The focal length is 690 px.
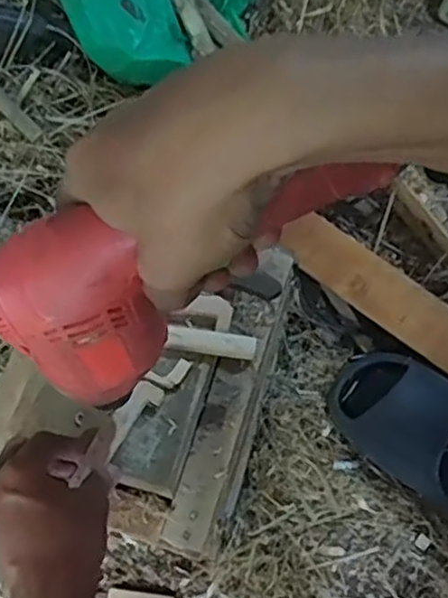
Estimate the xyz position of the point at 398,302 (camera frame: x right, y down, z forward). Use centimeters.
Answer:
(17.4, 0.6, 70.2)

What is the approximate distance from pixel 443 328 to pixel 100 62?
17.81 inches

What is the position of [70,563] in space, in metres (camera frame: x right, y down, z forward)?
(-0.080, 0.137, 0.346)

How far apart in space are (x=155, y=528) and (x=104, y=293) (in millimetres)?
289

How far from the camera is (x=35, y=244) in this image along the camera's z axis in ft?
0.89

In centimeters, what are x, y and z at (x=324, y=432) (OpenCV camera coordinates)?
(10.0, 13.5, 68.8)

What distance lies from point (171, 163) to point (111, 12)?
582mm

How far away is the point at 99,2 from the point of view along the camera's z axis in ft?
2.39

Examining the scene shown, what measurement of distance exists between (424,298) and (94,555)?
1.496 ft

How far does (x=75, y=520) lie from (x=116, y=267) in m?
0.17

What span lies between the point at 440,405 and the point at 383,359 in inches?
3.05

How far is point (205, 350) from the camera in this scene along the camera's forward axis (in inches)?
19.73

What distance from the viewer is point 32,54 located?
32.29 inches

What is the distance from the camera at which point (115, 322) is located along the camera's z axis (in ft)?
0.95

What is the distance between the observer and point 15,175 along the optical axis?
2.356 feet

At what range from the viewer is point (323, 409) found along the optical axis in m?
0.69

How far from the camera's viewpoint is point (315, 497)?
26.28 inches

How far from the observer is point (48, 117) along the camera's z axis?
76.2cm
